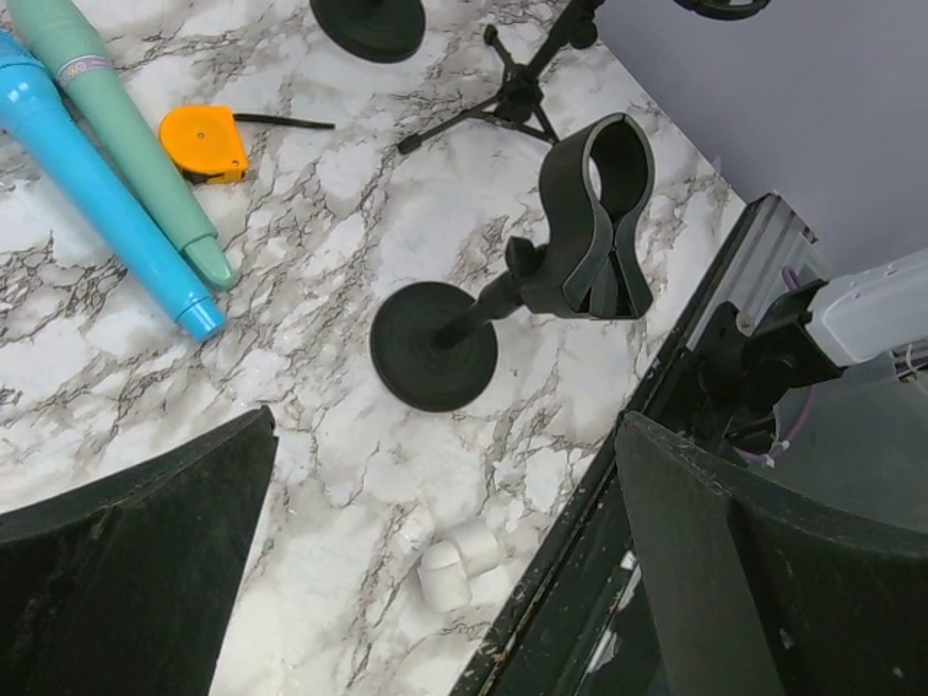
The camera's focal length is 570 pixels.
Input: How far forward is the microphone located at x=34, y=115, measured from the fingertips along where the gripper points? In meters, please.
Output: 0.264 meters
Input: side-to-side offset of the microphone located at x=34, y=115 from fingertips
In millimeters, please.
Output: 268 millimeters to the left
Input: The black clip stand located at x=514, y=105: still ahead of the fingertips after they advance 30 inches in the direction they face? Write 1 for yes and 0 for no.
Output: 0
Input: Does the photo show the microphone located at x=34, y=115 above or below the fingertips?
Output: above
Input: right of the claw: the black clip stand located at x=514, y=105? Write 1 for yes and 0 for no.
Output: 1
